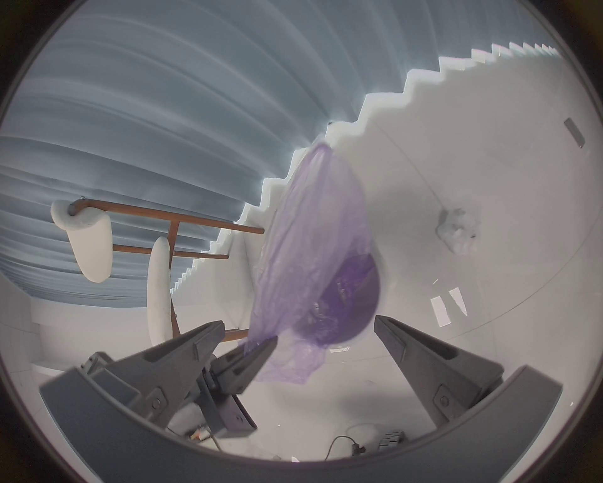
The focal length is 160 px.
**Question:** Looking at this photo, what's the depth of the surface at column 279, row 126 (cm)? Reply in plain English.
**Answer:** That's 48.4 centimetres.

**Question:** Looking at this photo, what's the depth of the surface at column 189, row 249 (cm)? Reply in plain English.
**Answer:** That's 96.2 centimetres.

**Question:** Looking at this photo, what's the depth of the surface at column 270, row 386 (cm)? Reply in plain English.
**Answer:** That's 61.7 centimetres.

**Question:** Looking at this photo, what's the depth of the surface at column 300, row 138 (cm)? Reply in plain English.
**Answer:** That's 52.1 centimetres.

**Question:** Looking at this photo, what's the depth of the surface at column 214, row 175 (cm)? Reply in plain English.
**Answer:** That's 54.7 centimetres.

**Question:** Looking at this photo, what's the depth of the surface at column 219, row 213 (cm)? Reply in plain English.
**Answer:** That's 73.9 centimetres.

**Question:** How far does the surface at column 347, row 359 lie from the point of view of this shot (cm)? Reply in plain English.
**Answer:** About 44.0 centimetres from the camera.

